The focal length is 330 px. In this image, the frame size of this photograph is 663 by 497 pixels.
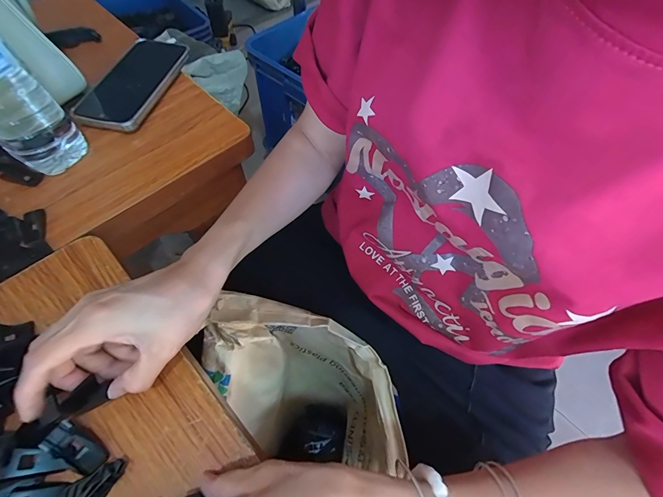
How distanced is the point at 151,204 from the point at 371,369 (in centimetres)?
32.8

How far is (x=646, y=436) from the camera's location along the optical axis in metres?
0.192

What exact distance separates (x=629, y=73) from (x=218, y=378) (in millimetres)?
444

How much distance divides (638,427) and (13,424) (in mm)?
422

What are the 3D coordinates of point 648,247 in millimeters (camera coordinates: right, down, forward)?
(147, -1, 152)

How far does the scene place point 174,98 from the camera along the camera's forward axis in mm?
423

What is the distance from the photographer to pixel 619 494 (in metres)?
0.192

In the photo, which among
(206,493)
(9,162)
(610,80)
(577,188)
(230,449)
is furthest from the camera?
(9,162)

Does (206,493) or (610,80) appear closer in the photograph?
(610,80)

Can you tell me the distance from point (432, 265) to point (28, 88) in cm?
40.4

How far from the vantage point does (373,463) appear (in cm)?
43.0

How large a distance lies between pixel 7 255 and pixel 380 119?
0.353 metres

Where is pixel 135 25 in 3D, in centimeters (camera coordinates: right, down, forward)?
(-68.8, -78.4, 115.2)

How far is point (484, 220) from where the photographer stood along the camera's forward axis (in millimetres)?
202

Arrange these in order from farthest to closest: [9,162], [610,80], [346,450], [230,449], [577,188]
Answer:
1. [346,450]
2. [9,162]
3. [230,449]
4. [577,188]
5. [610,80]

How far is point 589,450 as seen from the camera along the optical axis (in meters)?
0.225

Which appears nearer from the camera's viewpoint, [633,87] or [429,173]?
[633,87]

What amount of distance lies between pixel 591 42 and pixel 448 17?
2.63 inches

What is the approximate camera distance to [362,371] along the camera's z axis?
0.444 meters

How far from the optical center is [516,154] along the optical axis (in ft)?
0.552

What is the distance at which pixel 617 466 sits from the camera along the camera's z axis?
20.7 centimetres

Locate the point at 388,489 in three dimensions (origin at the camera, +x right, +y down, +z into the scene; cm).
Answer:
(3.3, 13.8, 18.8)
